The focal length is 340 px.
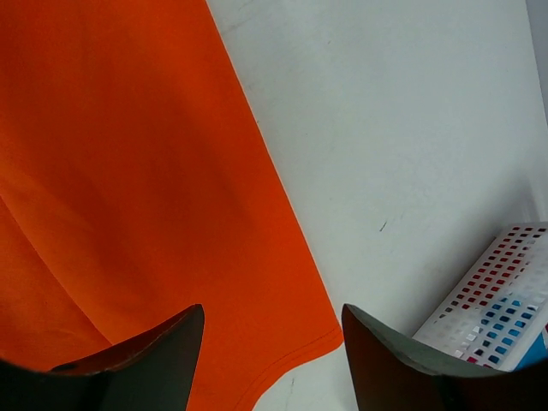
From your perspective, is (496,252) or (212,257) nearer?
(212,257)

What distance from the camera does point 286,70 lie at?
21.8 cm

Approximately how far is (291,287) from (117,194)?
132 mm

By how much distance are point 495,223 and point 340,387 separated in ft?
0.774

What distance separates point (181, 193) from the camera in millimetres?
195

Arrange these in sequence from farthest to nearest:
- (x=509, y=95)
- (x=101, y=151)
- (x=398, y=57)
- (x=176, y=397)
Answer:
(x=509, y=95)
(x=398, y=57)
(x=101, y=151)
(x=176, y=397)

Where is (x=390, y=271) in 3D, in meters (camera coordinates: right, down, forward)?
(0.107, 0.056, 0.308)

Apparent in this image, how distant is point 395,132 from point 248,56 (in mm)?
134

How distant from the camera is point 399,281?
31.6 cm

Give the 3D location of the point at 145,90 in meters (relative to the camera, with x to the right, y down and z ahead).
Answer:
(-0.068, -0.063, 0.175)

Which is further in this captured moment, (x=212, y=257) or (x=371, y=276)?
(x=371, y=276)

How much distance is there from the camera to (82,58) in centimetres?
16.1

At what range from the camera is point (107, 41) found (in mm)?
164

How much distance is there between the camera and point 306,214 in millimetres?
254

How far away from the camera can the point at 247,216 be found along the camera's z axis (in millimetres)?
215

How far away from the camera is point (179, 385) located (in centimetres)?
10.7

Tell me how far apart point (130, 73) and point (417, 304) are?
1.045 ft

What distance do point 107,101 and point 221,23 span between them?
0.079 m

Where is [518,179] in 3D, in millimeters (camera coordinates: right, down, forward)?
(261, -33, 355)

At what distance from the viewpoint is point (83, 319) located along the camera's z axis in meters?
0.194

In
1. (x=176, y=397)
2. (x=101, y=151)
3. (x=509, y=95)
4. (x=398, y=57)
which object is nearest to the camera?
(x=176, y=397)

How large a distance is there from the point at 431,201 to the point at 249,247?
0.614 feet

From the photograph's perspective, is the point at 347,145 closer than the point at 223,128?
No
